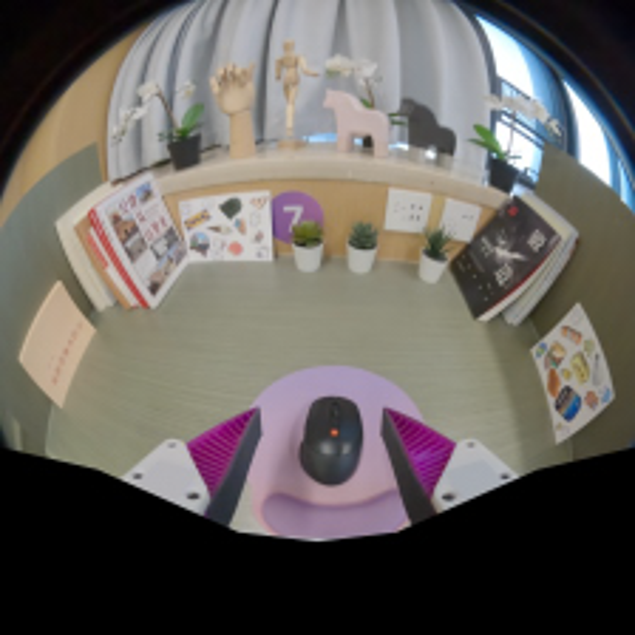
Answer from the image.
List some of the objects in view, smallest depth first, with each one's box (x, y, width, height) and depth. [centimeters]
- black computer mouse: [300, 397, 63, 88], 22.4 cm
- book: [88, 176, 99, 133], 35.0 cm
- book: [451, 196, 110, 124], 35.7 cm
- small potted succulent: [111, 79, 93, 91], 37.1 cm
- pink horse figurine: [323, 91, 65, 68], 37.8 cm
- small potted succulent: [420, 227, 34, 56], 44.5 cm
- small potted succulent: [292, 221, 31, 51], 45.1 cm
- purple round sign: [272, 190, 51, 54], 45.2 cm
- small potted succulent: [346, 221, 31, 54], 45.2 cm
- sticker sheet: [179, 193, 93, 71], 46.9 cm

